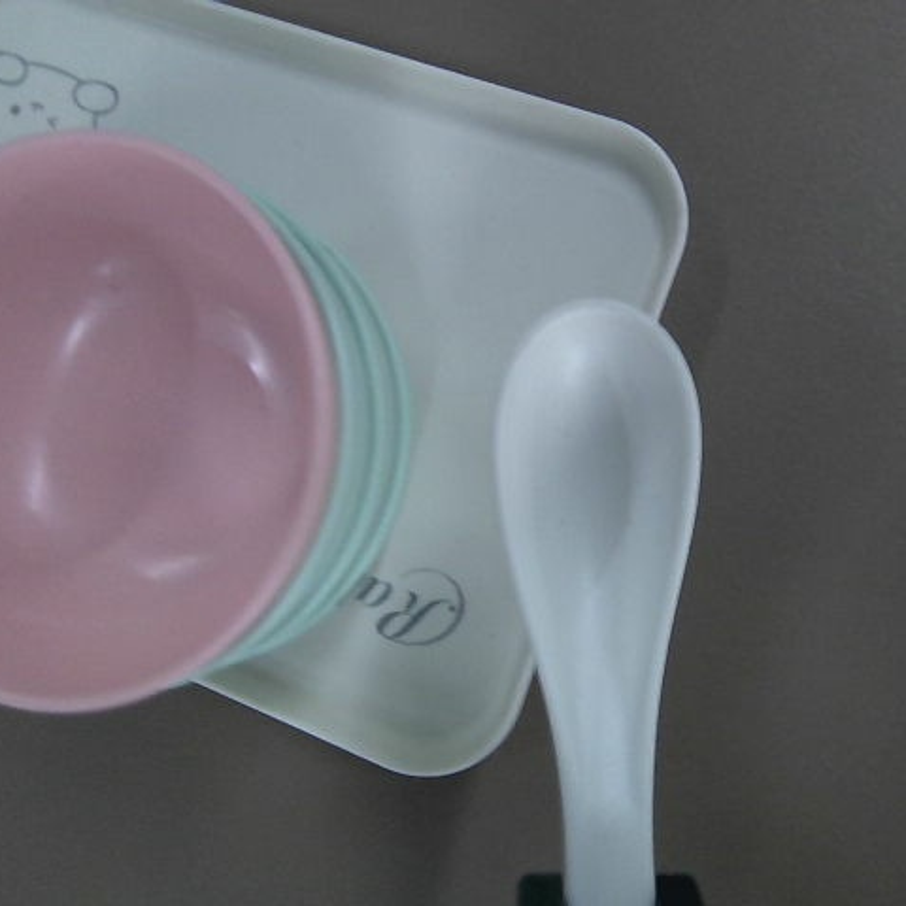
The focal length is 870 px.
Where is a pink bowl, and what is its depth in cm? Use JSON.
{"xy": [134, 391], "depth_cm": 25.6}
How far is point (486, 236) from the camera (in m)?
0.294
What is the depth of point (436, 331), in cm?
29.5
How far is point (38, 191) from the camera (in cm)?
21.9
